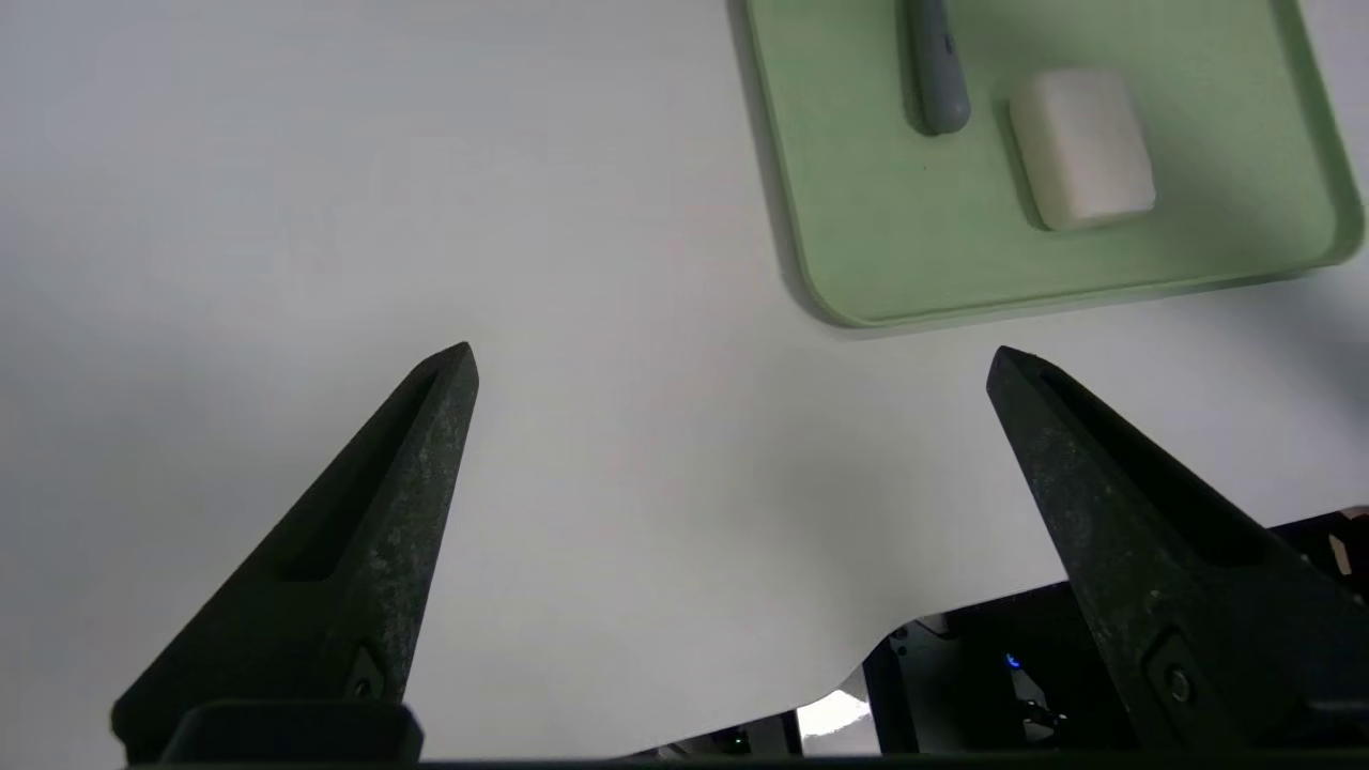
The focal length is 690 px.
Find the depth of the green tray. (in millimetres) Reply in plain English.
In this image, the depth of the green tray is roughly 363mm.
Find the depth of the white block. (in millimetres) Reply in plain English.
In this image, the depth of the white block is roughly 364mm.
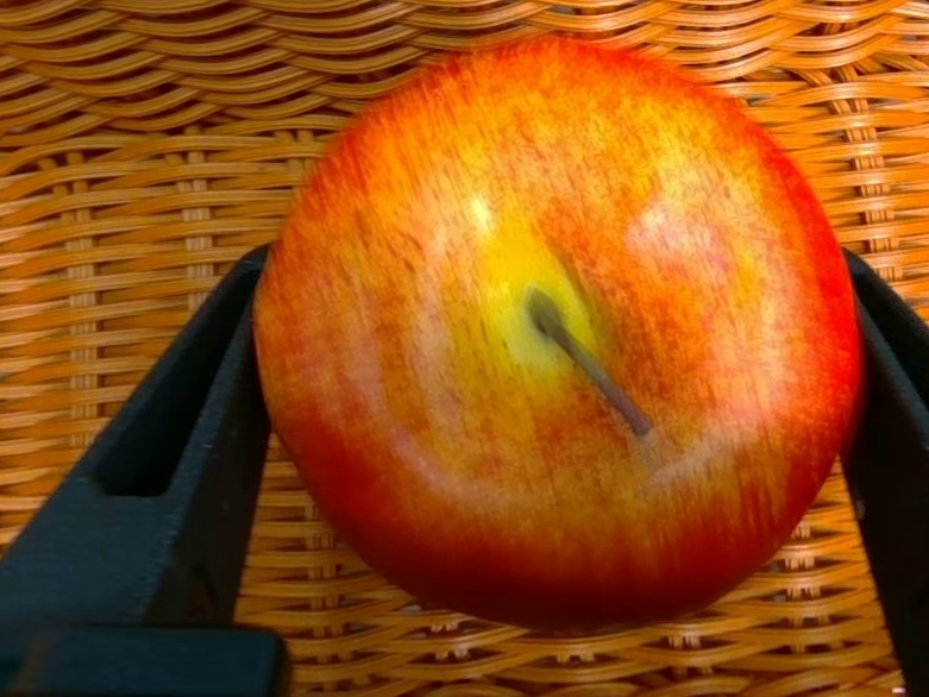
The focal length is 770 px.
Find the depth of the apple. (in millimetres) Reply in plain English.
In this image, the depth of the apple is roughly 75mm.
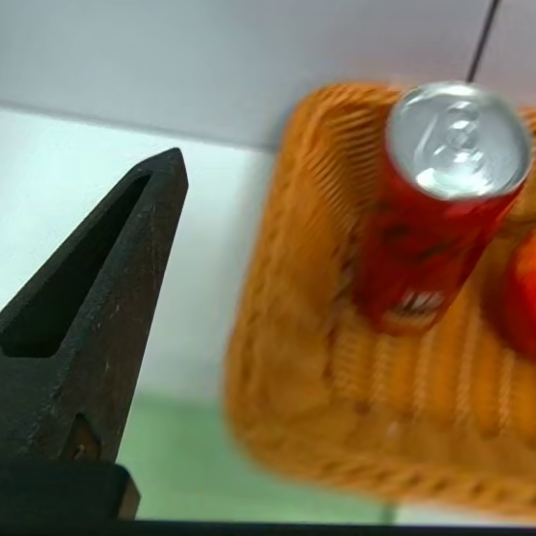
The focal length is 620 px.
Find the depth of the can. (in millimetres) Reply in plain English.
In this image, the depth of the can is roughly 225mm.
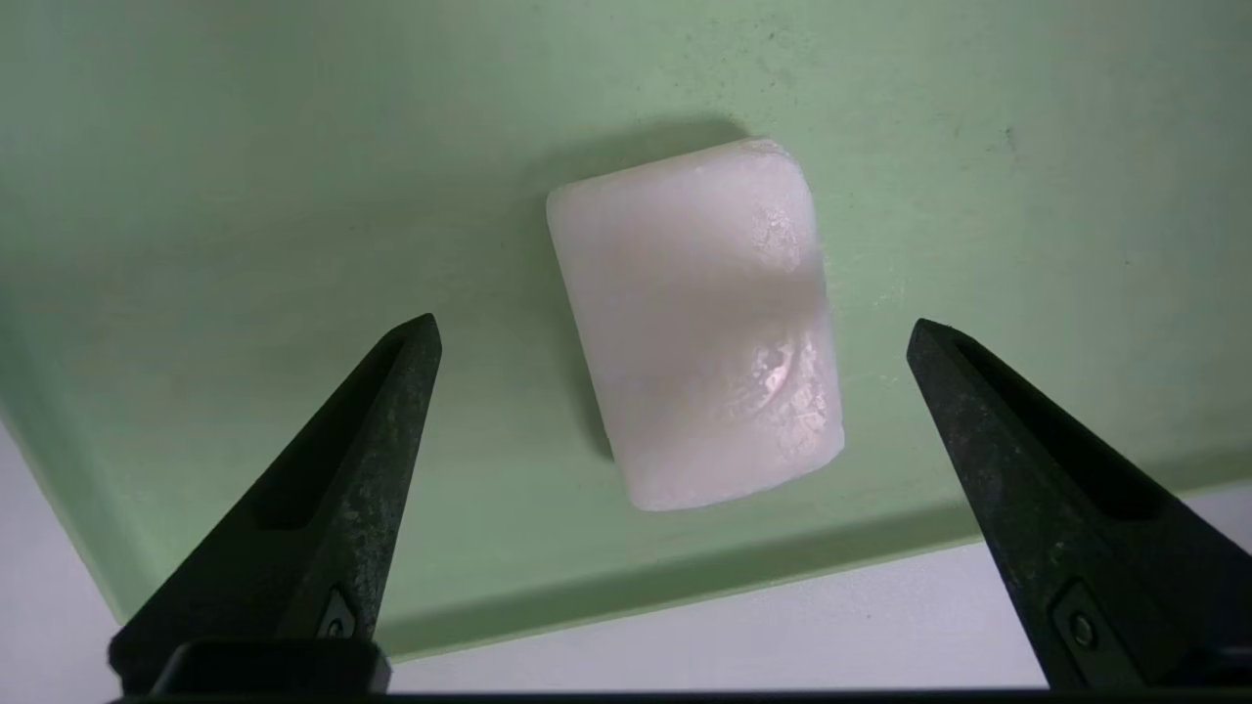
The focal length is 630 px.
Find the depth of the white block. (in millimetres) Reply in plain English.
In this image, the depth of the white block is roughly 142mm.
